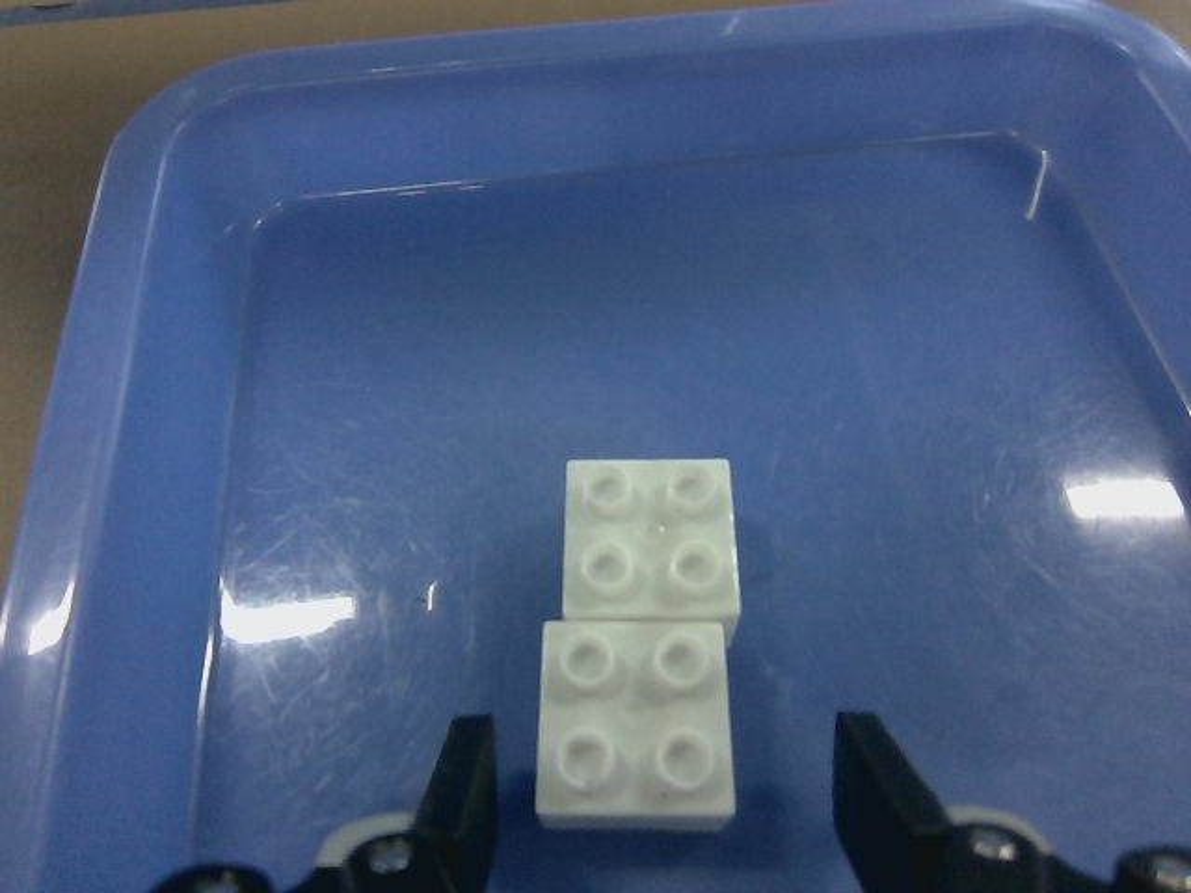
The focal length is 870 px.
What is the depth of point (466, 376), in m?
0.205
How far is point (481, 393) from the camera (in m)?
0.203
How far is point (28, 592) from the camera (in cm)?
14.6
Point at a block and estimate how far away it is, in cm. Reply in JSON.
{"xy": [635, 733], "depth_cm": 14.4}
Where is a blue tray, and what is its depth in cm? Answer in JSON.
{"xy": [858, 252], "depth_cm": 22.4}
